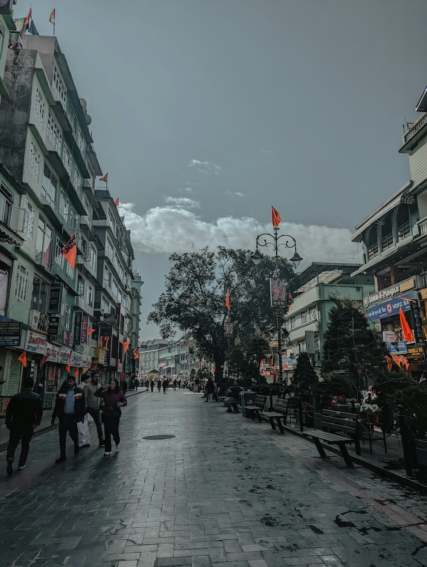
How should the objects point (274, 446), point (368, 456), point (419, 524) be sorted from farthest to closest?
point (274, 446)
point (368, 456)
point (419, 524)

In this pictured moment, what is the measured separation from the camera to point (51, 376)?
23938 millimetres

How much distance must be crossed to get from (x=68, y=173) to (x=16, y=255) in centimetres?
909

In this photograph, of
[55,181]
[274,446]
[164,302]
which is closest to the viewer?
[274,446]

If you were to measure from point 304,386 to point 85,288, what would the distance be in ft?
69.5

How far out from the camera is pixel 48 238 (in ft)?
70.9

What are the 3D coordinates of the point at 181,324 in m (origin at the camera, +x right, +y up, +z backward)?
(-3.14, -4.07, -41.22)

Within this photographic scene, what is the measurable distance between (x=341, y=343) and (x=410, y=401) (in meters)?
23.8

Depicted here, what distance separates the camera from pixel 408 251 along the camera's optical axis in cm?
2634

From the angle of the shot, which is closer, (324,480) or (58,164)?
(324,480)

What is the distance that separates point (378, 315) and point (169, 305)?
794 inches

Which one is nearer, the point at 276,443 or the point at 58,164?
the point at 276,443

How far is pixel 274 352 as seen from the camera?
168 feet

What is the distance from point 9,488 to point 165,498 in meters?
2.72

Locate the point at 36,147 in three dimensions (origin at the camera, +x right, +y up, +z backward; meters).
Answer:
(-8.31, 6.40, -19.64)

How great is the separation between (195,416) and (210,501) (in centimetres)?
1323

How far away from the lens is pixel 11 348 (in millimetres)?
16766

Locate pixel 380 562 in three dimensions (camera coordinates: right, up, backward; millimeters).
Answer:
(1609, -2697, -4027)

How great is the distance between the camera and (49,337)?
21219mm

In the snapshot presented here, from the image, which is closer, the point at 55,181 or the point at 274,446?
the point at 274,446

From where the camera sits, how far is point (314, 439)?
9195 mm

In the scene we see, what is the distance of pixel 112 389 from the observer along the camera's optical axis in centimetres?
1024

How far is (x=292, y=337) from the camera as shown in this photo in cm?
5438
